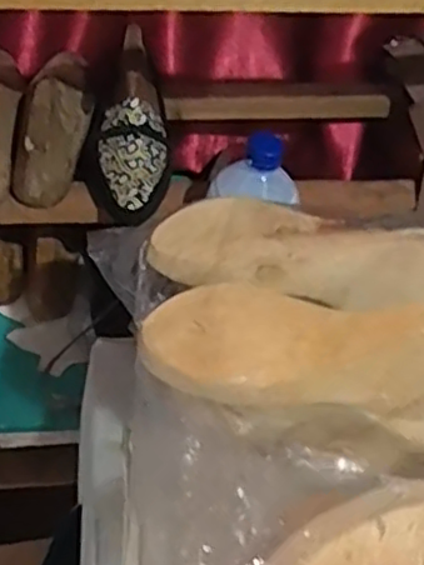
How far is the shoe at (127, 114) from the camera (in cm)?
79.4
